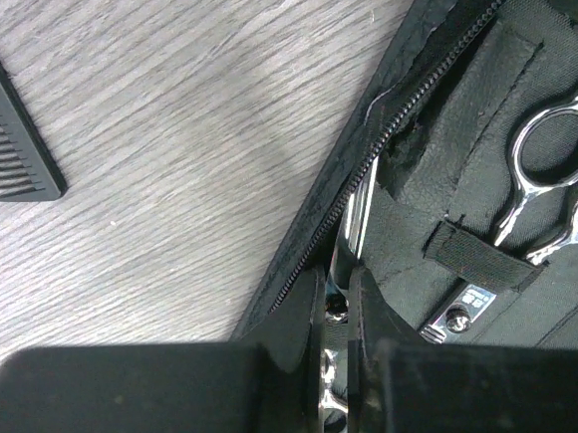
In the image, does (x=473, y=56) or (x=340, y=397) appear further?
(x=340, y=397)

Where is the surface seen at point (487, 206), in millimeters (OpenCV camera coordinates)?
(66, -3, 135)

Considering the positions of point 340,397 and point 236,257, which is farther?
point 340,397

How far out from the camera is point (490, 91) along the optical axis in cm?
11.5

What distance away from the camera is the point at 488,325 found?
15.8 centimetres

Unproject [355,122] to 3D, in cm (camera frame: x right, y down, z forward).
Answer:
(2.0, -2.8, 12.6)

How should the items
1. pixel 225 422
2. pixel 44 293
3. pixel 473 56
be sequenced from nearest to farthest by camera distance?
pixel 225 422, pixel 473 56, pixel 44 293

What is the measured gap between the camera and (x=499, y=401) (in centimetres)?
3.0

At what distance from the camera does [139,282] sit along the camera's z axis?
16.7 centimetres

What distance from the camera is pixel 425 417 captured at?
0.033 metres

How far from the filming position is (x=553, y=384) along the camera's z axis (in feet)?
0.098

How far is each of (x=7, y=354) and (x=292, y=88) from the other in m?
0.166

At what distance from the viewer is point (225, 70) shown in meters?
0.124

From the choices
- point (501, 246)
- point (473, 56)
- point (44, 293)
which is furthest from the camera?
point (44, 293)

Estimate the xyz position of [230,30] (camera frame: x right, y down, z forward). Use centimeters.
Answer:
(-1.5, -5.0, 11.9)

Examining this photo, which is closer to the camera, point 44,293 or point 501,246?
point 501,246

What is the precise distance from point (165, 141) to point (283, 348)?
0.277 ft

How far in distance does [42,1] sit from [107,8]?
0.65 inches

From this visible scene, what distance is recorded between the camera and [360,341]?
0.080 meters

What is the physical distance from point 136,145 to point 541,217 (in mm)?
133

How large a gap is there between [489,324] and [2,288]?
0.185 metres

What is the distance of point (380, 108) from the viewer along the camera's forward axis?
12.1cm

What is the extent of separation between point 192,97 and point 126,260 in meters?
0.068
